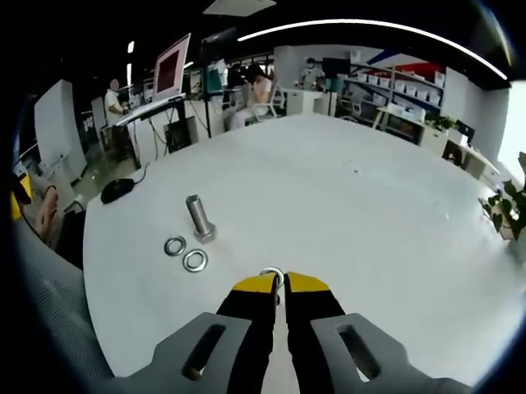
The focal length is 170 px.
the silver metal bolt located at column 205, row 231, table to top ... 67 millimeters
